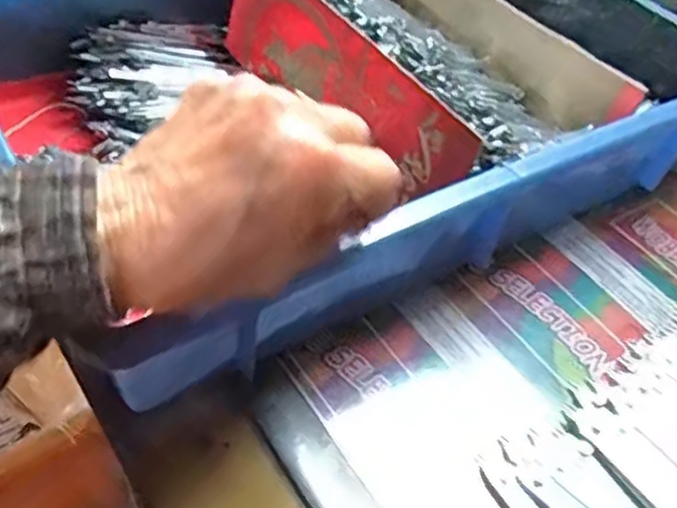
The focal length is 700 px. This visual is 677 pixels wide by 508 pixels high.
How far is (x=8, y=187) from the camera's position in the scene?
0.709ft

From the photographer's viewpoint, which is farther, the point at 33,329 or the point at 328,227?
the point at 328,227

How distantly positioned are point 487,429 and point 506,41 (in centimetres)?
25.7

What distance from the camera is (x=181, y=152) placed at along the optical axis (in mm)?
227

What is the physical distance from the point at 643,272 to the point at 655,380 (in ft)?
0.297

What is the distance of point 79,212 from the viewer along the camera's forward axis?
0.698 feet

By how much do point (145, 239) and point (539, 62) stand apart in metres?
0.314

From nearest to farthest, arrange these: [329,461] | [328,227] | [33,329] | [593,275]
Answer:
[33,329] → [328,227] → [329,461] → [593,275]

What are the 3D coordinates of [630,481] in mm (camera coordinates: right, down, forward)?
(131, 102, 318)

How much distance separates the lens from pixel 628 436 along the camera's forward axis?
332 millimetres

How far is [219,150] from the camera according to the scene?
0.732 feet

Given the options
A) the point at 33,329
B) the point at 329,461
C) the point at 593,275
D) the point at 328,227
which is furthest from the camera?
the point at 593,275

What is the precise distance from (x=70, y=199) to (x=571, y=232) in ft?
1.032

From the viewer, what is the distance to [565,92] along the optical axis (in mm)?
438

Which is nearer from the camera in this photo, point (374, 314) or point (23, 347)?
point (23, 347)

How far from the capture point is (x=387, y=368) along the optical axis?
1.173ft

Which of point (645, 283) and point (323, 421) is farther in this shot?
point (645, 283)

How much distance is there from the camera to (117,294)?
0.221 m

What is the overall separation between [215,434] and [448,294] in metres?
0.153

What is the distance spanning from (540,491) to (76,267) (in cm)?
22.2

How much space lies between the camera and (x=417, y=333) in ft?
1.229

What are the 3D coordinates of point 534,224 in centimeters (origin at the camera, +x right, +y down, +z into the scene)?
(11.7, -1.7, 42.7)

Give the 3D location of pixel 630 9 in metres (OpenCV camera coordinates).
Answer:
(0.199, -0.167, 0.497)
